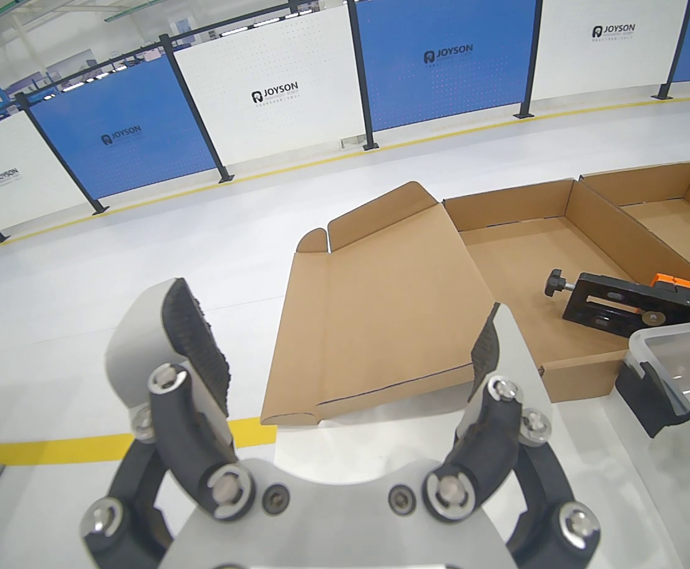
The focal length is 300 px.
Say which is nearer to the lens: pixel (663, 260) or pixel (640, 99).
pixel (663, 260)
Not the pixel distance, the real one: how far is pixel (640, 99) from pixel (373, 395) in feet? A rough figure will do.
about 13 ft
How much farther into the scene does pixel (265, 49) lie than pixel (635, 552) in feet? A rough figure will do.
about 7 ft
